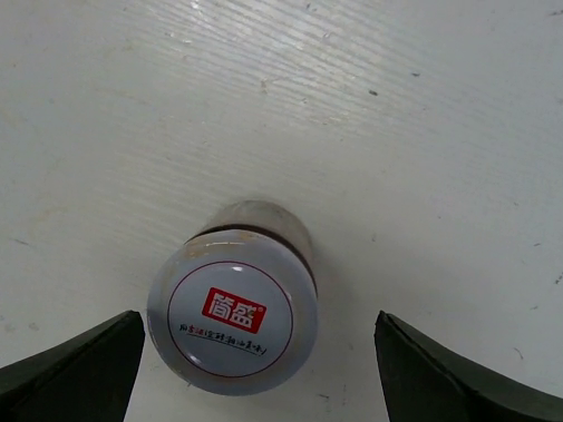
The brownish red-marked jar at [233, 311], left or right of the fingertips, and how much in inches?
That's 0.3 inches left.
